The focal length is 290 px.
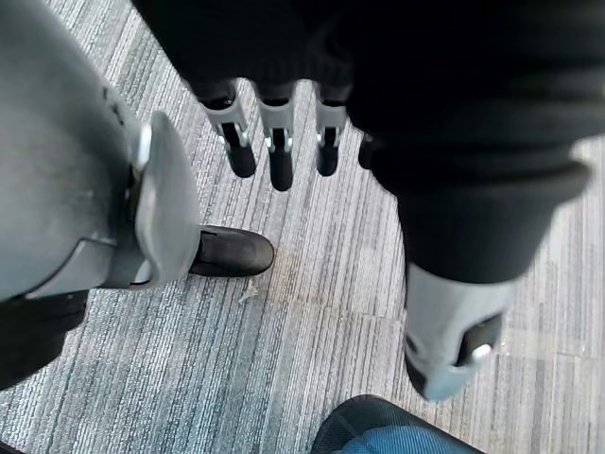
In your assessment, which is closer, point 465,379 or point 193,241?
point 465,379

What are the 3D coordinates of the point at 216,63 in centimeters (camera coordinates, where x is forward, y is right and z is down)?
(7.1, -2.3, -4.2)

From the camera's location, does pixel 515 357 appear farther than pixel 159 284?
Yes

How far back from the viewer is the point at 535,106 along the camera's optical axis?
0.042 metres

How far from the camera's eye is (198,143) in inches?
16.25

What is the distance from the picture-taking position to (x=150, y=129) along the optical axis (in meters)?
0.096

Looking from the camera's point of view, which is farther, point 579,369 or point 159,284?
point 579,369

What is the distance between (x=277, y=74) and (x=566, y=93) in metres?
0.058

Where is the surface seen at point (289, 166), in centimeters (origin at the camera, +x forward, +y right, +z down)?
(17.1, -1.3, -4.1)

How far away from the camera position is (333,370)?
0.423 meters

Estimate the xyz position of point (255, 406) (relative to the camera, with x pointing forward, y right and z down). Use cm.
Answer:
(38.4, -7.5, 22.9)

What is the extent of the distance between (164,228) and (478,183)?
10.0 cm

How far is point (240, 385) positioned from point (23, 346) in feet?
1.176

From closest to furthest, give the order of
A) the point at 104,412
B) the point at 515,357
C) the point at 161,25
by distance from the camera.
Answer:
the point at 161,25 < the point at 104,412 < the point at 515,357

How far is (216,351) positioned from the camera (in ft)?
1.244

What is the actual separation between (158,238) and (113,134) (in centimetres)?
3.6

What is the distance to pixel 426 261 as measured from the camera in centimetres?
6.0

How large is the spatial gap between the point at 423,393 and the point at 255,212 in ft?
1.193

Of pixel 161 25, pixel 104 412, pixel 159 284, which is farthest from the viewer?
pixel 104 412

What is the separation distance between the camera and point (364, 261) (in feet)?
1.530

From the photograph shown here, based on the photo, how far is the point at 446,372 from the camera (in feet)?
0.252

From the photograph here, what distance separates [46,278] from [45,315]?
12mm

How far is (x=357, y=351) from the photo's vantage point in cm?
44.0
